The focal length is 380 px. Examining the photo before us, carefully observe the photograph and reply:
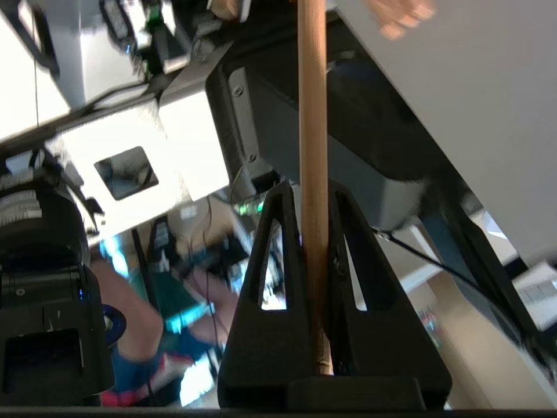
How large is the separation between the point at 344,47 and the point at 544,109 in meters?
0.289

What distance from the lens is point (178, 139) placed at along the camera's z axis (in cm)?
39.2

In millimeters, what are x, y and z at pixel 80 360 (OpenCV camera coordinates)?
(-155, 119, 288)

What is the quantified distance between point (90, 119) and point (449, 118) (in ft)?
1.028

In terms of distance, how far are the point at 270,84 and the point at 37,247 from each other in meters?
0.249

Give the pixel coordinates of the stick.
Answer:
[311,145]

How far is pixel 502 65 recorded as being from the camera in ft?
0.486

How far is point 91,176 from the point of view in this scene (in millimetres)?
384

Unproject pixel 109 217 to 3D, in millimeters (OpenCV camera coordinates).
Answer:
(-193, 10, 423)

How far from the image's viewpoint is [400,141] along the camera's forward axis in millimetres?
291

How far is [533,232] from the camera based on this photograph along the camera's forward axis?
159 millimetres

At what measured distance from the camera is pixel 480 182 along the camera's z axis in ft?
0.557

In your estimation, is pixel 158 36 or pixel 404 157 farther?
pixel 158 36

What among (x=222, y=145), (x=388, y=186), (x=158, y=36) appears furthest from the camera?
(x=158, y=36)

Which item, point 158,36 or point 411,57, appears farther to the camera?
point 158,36

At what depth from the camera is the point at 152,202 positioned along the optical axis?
1.426ft

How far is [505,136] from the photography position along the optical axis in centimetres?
15.5

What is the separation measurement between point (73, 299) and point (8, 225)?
0.085 metres
